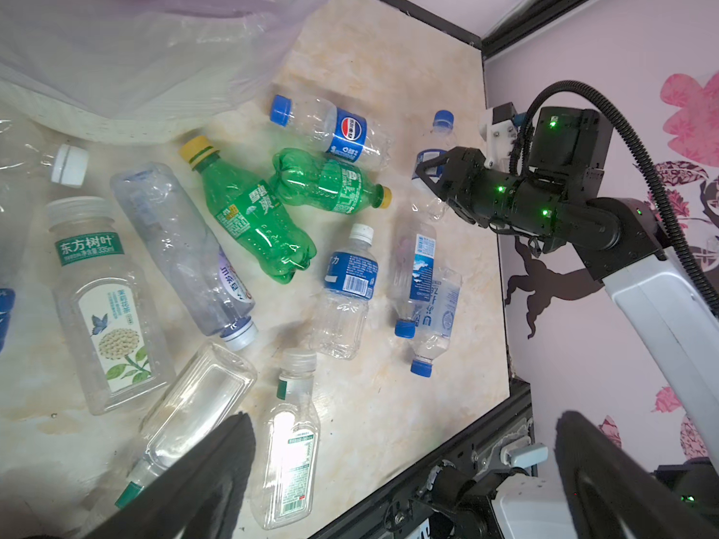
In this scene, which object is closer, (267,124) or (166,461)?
(166,461)

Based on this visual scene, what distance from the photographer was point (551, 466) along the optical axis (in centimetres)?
69.1

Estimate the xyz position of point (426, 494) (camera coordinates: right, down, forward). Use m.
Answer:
(0.111, 0.335, 0.526)

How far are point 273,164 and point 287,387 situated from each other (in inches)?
9.70

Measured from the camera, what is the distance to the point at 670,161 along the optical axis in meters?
0.449

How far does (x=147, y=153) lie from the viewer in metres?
0.343

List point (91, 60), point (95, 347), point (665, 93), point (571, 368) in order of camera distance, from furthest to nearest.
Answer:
point (571, 368) → point (665, 93) → point (95, 347) → point (91, 60)

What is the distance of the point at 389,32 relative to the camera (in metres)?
0.507

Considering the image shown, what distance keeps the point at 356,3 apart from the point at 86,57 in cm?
46.6

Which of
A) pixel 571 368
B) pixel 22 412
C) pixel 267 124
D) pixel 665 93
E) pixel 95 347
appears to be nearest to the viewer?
pixel 95 347

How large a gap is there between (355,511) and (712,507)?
395 millimetres

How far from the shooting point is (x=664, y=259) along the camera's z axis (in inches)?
9.20

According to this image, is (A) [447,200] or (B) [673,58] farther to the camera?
(B) [673,58]

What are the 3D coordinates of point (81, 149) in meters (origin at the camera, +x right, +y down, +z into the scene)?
(-0.233, -0.097, 0.304)

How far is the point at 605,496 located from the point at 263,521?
37.8cm

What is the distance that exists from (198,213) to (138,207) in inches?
1.83

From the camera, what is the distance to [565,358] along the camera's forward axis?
25.17 inches

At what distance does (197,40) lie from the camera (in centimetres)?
14.4

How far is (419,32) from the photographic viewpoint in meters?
0.541

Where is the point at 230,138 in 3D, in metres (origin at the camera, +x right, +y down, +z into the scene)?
(-0.145, -0.142, 0.385)

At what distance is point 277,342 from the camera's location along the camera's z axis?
41.7cm

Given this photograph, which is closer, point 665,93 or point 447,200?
point 447,200

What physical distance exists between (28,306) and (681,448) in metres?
0.872
